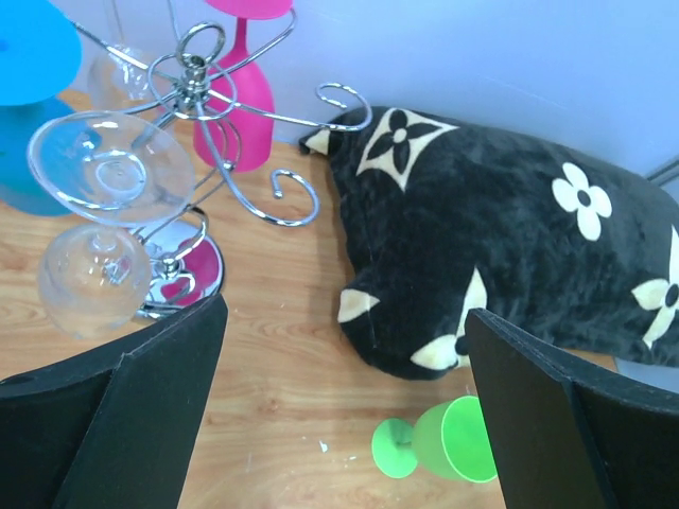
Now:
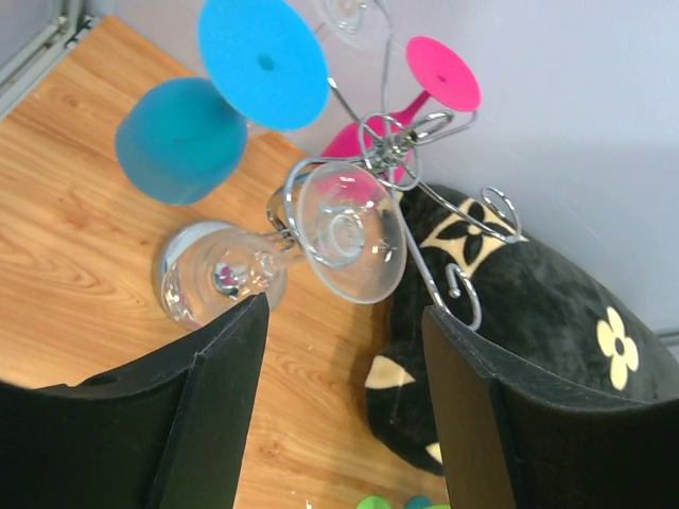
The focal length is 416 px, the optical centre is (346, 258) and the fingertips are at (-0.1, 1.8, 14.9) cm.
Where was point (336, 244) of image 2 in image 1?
[110, 188]
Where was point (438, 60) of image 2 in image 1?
out of view
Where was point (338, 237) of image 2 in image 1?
[110, 181]
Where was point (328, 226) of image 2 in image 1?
[94, 176]
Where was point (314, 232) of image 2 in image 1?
[77, 187]
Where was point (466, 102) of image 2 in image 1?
[276, 6]
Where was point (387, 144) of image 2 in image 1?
[183, 81]
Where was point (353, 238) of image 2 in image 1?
[129, 176]
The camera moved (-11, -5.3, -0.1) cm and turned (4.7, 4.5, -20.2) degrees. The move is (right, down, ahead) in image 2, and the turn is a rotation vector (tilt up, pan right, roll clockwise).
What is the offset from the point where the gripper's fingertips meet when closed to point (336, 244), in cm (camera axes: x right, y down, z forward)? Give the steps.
Match in image 1: (110, 188)
Lens distortion: small
Without the rotation = (110, 188) rotated by (-4.7, -4.5, 20.2) degrees = (105, 135)
Parallax in x = 105 − 336 = -231 px
Pixels from centre = 105 − 346 = -241 px
Depth = (focal length × move right − pixels from centre × move ahead) / parallax = (416 × (-11) − (-241) × (-0.1)) / (-231) = (-4576 − 24.1) / (-231) = -4600.1 / (-231) = 19.9 cm
Right of the camera = (x − centre x) × depth / focal length = (336 − 346) × 19.9 / 416 = -0.5 cm
Down from the camera = (y − centre y) × depth / focal length = (244 − 258) × 19.9 / 416 = -0.7 cm
From the fingertips = (right, down, depth) − fingertips = (-0.5, -0.7, 19.9) − (-0.1, 1.8, 14.9) = (-0.4, -2.5, 5.0) cm
Would closing now pinch that exact spot? no
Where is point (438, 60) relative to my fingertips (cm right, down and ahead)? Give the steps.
Match in image 1: out of view, so can't triangulate
Estimated depth ≈ 33.5 cm
Right of the camera ≈ 7.5 cm
Down from the camera ≈ -16.1 cm
From the fingertips = (right, down, depth) − fingertips = (7.5, -16.1, 33.5) − (-0.1, 1.8, 14.9) = (7.6, -17.9, 18.6) cm
Would closing now pinch that exact spot? no
